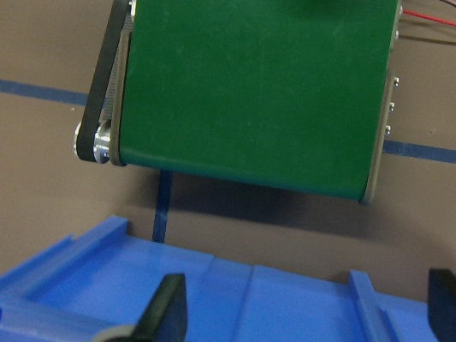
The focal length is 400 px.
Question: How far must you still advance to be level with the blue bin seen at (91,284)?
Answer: Roughly 64mm

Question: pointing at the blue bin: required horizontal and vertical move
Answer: Left 117mm and down 34mm

